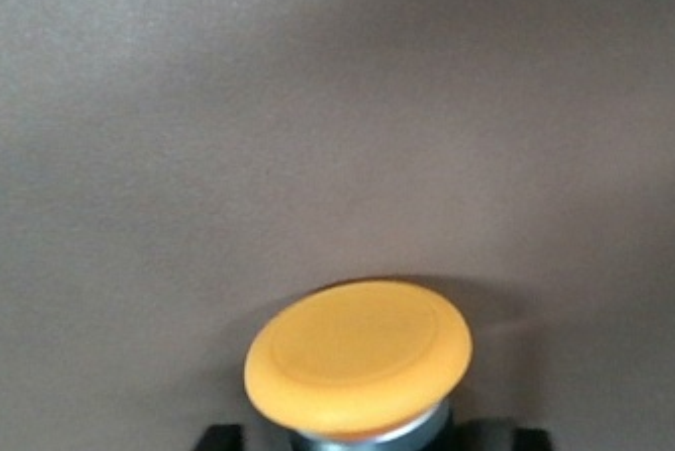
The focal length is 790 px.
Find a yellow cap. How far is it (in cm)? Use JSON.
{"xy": [356, 358], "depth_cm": 13.1}
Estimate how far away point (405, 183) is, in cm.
14.6
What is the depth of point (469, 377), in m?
0.159
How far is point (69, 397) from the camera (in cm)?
16.5
